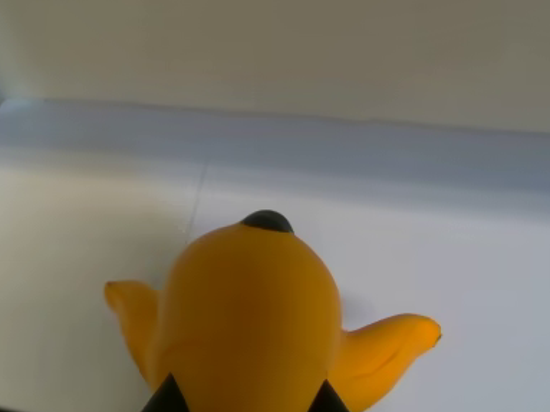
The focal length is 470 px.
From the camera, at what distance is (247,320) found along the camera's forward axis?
90mm

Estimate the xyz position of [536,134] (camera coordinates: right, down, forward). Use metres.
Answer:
(0.152, -0.042, 0.292)

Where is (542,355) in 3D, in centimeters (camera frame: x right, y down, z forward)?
(11.9, 6.7, 21.8)

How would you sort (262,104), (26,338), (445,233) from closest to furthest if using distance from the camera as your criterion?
(26,338)
(445,233)
(262,104)

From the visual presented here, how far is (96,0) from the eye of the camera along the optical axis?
0.828ft

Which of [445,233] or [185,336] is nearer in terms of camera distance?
[185,336]

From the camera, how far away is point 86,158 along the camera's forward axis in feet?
0.954

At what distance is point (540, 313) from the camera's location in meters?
0.230

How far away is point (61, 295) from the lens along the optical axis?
23.5 cm

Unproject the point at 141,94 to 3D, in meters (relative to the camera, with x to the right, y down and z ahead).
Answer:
(-0.090, -0.075, 0.306)

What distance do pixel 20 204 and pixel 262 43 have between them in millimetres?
173

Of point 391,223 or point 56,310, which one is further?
point 391,223

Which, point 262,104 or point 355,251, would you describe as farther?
point 262,104

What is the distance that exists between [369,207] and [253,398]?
196 mm

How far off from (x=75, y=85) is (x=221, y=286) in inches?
10.38

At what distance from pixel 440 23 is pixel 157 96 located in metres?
0.173

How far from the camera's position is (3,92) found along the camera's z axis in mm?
315

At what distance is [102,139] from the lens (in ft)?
0.983

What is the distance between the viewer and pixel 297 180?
278mm

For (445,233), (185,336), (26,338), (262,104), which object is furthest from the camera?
(262,104)

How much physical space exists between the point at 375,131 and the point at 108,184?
168mm

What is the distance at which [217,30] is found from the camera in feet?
0.853

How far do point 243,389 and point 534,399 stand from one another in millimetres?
178
